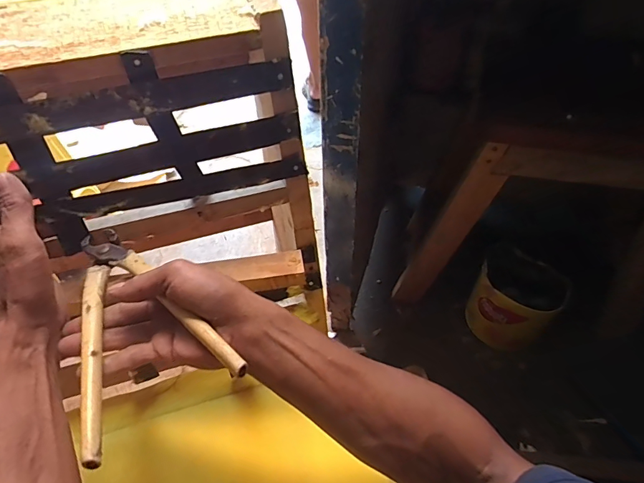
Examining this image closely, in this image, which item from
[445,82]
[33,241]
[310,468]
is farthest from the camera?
[445,82]

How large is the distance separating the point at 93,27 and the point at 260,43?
0.147 meters

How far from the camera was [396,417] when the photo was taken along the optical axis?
342 mm

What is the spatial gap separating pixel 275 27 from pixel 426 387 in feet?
1.120

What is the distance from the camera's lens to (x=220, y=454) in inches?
18.02

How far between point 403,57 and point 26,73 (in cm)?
70.0

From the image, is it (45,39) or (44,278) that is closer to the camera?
(44,278)

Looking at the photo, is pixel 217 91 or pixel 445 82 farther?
pixel 445 82

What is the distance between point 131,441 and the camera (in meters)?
0.465

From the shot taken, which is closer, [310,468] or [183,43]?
[183,43]

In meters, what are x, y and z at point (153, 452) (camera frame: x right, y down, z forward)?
(-0.188, 0.235, 0.458)

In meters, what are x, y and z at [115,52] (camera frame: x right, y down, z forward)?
(-0.174, -0.158, 0.345)

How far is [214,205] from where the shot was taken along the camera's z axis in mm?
449

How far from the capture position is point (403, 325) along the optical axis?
926 millimetres

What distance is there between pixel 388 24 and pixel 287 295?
59.1 cm

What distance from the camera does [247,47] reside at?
14.72 inches

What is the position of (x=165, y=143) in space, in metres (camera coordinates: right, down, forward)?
(-0.159, -0.100, 0.419)

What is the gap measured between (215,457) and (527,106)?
0.866 m

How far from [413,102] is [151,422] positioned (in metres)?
0.769

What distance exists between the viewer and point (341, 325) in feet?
2.888

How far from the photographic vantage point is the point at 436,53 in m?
0.810

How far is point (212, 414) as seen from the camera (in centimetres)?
49.0

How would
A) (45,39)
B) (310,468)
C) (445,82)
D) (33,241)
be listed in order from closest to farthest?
(33,241)
(45,39)
(310,468)
(445,82)
